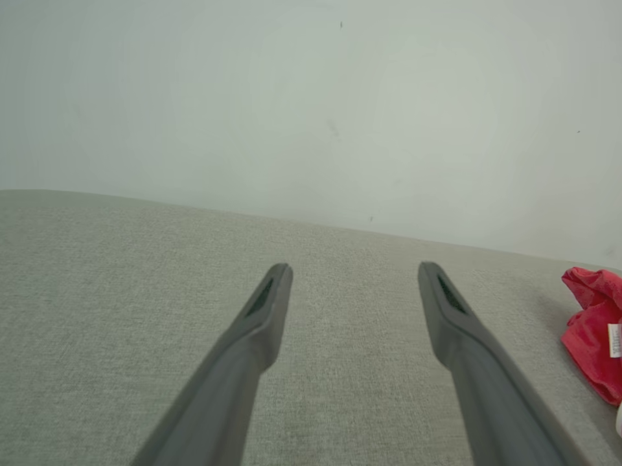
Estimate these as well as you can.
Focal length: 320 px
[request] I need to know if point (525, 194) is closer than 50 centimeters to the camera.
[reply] No
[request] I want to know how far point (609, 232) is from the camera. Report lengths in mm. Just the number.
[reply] 759
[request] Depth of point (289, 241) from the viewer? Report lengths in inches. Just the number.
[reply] 13.6
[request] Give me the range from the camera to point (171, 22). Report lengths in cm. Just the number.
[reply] 51.2
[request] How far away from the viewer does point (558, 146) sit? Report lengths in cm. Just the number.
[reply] 64.5
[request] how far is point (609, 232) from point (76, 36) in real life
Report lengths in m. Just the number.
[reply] 1.227
